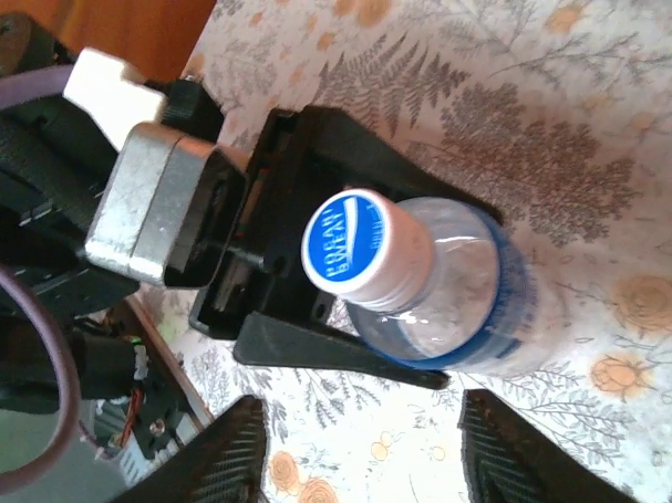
<question>Where's the bottle at (465, 299) relative to the claw, left or right?</question>
<answer>right</answer>
<question>What 3D move, in the hand's own frame, puts the fingertips on the cap at (352, 250) in centimetres? Digits only. Count left and down and forward as positive.</question>
<answer>[0, -3, 3]</answer>
<question>Is the gripper going to be short of the bottle at (465, 299) even after moving 3 centimeters in the direction it points? Answer yes or no.</question>
<answer>Yes</answer>
